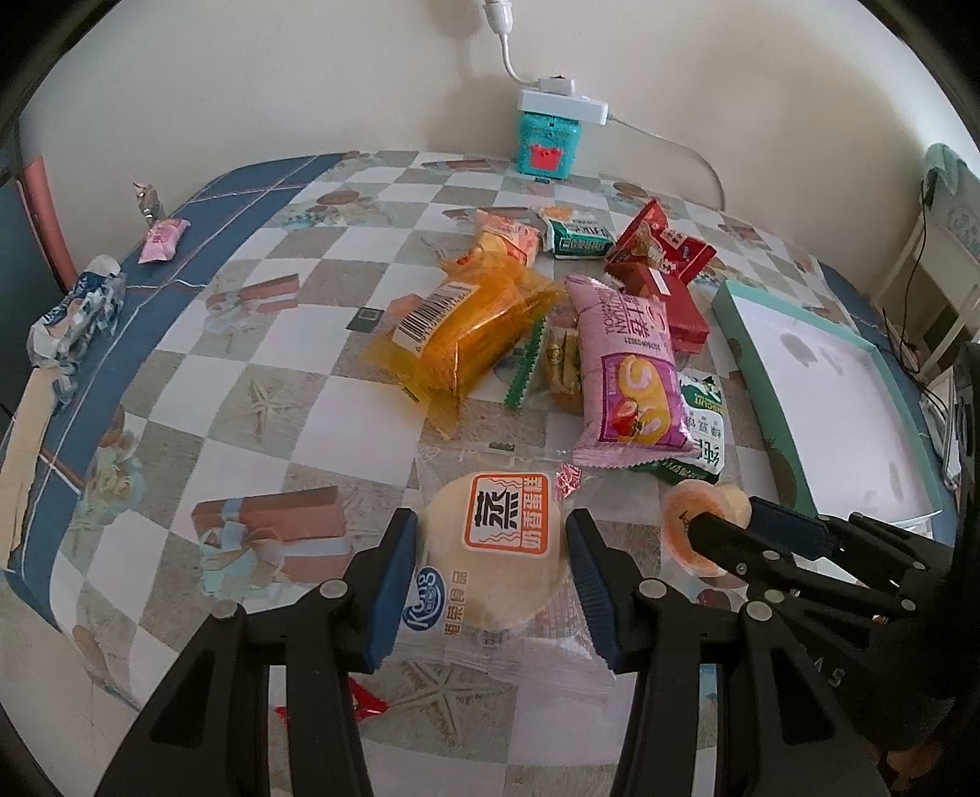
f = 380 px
Input: Quick check: width of the round pale steamed cake at column 484, row 590? Answer in cm. Format: JSON
Output: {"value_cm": 4.4}
Input: Nearer to camera: the pink roll-cake packet at column 626, row 368, or the round pale steamed cake at column 484, row 590? Format: JSON
Output: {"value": "round pale steamed cake"}
Input: Which of the power strip at column 563, row 106 and the orange packet at column 466, row 331 is the camera farther from? Format: JSON
Output: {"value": "power strip"}
Input: If you stretched a string from the orange packet at column 466, row 331 straight to the pink roll-cake packet at column 626, row 368, how long would it be? Answer in cm. Format: JSON
Output: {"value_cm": 8.1}
